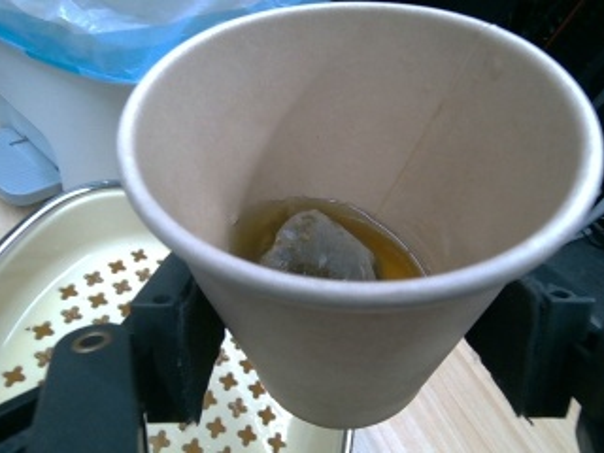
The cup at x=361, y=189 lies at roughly 0.12 metres from the camera.
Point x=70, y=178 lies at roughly 0.28 metres from the camera.
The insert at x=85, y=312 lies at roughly 0.17 metres from the camera.
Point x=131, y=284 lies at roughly 0.18 metres from the camera.
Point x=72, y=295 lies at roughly 0.17 metres from the camera.
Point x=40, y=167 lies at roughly 0.29 metres from the camera.
